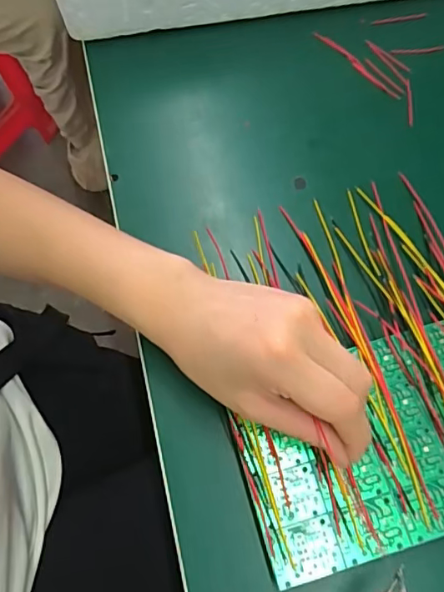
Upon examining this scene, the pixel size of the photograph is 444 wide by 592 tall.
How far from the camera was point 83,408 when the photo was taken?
449mm

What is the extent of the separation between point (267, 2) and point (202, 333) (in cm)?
29.8

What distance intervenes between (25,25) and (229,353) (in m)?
0.696

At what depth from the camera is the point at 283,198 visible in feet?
1.170

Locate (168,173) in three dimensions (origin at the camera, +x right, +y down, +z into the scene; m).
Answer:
(-0.039, -0.091, 0.368)

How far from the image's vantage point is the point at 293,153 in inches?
14.68

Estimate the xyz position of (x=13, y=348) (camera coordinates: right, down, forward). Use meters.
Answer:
(-0.176, 0.042, 0.439)

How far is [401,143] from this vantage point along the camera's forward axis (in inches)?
14.52

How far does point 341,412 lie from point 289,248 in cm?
13.3

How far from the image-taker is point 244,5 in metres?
0.401

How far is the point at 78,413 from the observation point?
0.446 metres

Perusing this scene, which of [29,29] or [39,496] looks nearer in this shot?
[39,496]

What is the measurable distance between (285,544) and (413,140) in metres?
0.278

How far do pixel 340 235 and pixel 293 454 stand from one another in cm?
14.3

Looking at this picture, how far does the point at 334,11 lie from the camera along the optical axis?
419 mm

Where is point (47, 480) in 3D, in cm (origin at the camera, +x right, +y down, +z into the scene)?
(-13.4, 13.9, 40.7)

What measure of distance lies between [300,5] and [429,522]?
0.383 metres

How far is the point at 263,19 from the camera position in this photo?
16.35 inches

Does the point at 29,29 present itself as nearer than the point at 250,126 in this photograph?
No

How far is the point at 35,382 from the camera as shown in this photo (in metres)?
0.436

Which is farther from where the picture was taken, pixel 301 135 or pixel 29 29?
pixel 29 29
